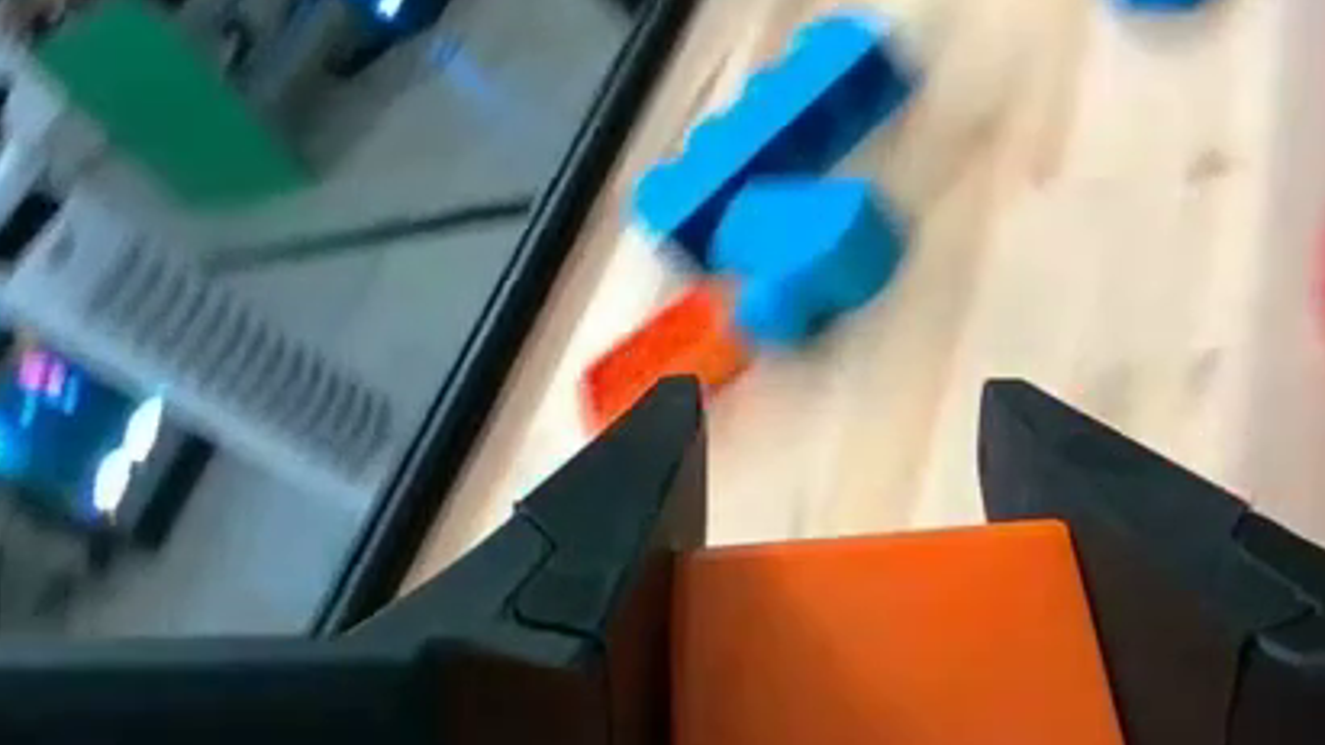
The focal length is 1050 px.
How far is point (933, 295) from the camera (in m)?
0.369
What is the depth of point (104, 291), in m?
1.214
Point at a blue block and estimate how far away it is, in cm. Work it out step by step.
Location: (817, 98)
Edges: (659, 237), (885, 35)
Size in pixels = sqrt((885 - 659)**2 + (237 - 35)**2) = 303 px
Actual size ~ 12.4 cm
Distance = focal length * actual size / size in pixels = 1050 * 12.4 / 303 = 43.0 cm
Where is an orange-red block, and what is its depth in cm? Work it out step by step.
Location: (688, 340)
Edges: (588, 401), (733, 323)
Size in pixels = sqrt((733 - 588)**2 + (401 - 323)**2) = 165 px
Actual size ~ 6.5 cm
Distance = focal length * actual size / size in pixels = 1050 * 6.5 / 165 = 41.4 cm
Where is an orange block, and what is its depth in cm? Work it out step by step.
Location: (888, 675)
Edges: (675, 689), (1096, 652)
Size in pixels = sqrt((1096 - 675)**2 + (689 - 652)**2) = 423 px
Actual size ~ 3.2 cm
Distance = focal length * actual size / size in pixels = 1050 * 3.2 / 423 = 7.9 cm
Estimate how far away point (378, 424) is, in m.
1.484
